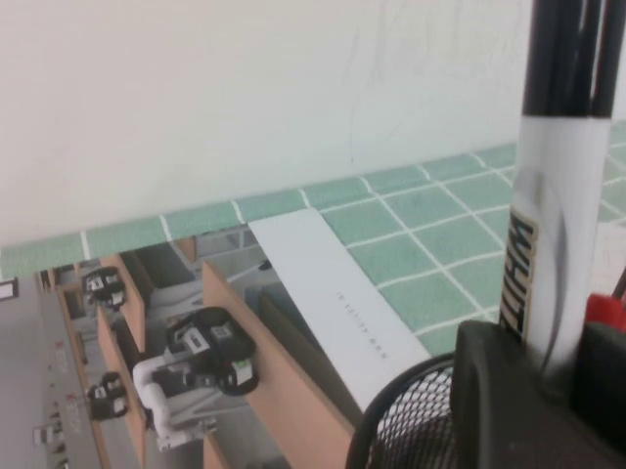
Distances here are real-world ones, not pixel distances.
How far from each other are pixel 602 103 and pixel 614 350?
0.133 feet

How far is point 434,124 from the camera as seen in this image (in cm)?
46.3

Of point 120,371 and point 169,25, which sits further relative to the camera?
point 169,25

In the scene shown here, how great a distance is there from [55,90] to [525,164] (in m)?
0.315

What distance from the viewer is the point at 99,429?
25.8 cm

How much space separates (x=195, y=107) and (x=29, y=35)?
0.330 feet

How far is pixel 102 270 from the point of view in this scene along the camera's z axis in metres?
0.345

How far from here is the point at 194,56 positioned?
1.190 ft

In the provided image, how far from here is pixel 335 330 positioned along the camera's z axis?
1.019ft

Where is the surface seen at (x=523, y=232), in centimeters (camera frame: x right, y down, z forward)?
(3.6, -0.2, 9.9)

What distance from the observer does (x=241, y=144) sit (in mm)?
408

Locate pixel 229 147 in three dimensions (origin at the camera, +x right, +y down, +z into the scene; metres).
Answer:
(-0.053, -0.065, 0.405)

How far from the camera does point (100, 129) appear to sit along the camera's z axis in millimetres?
365

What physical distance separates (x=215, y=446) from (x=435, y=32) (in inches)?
12.38

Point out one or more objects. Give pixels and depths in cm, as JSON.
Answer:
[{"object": "pen", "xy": [541, 224], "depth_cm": 9.5}]

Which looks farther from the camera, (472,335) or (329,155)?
(329,155)

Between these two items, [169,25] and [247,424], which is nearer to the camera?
[247,424]

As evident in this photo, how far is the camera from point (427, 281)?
344 millimetres
